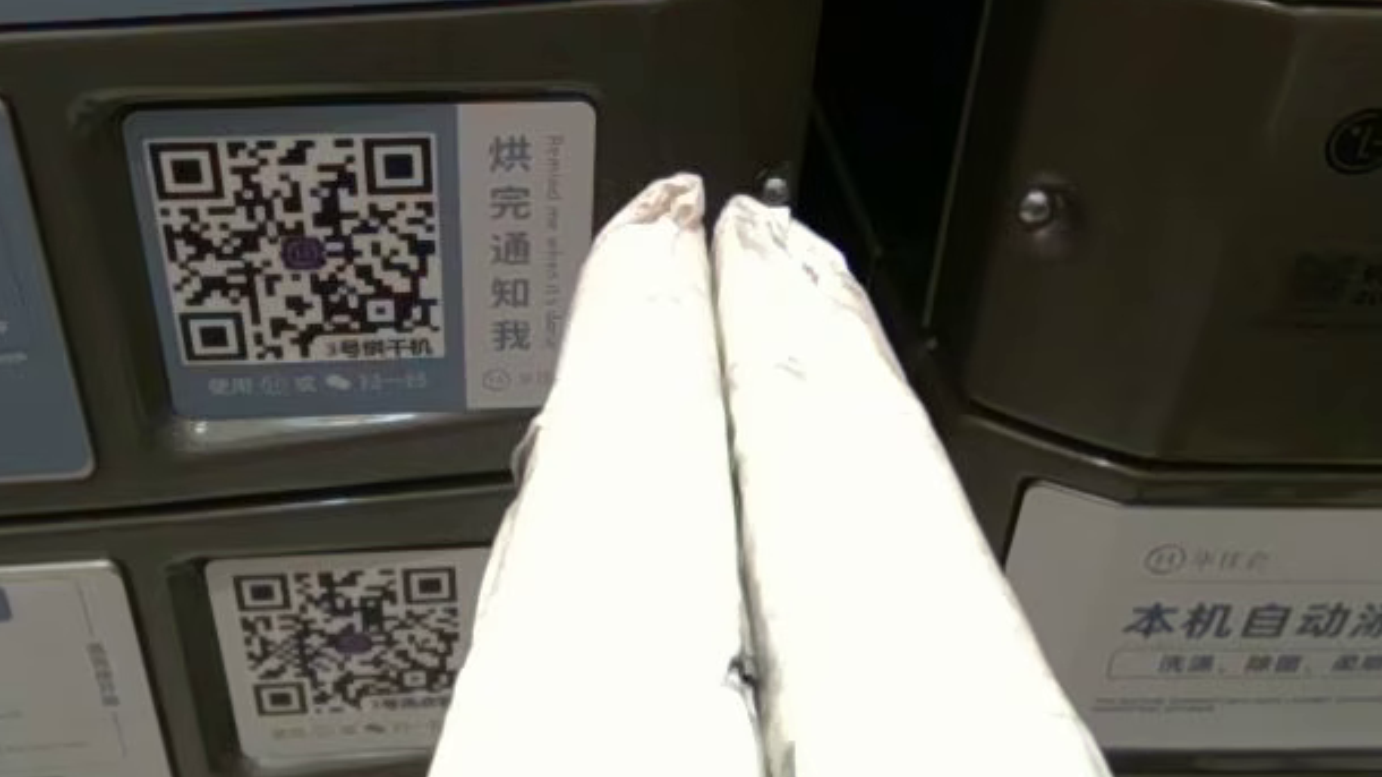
Does a push to the left in the image carry the QR sticker at <293, 218> toward or away from the instruction sticker at <1281, 633>? away from
To move the QR sticker at <293, 218> farther from the frame's centre, would a left or right pan of the camera help? right
Would the instruction sticker at <1281, 633> have to move leftward in the picture to reach its centre? yes
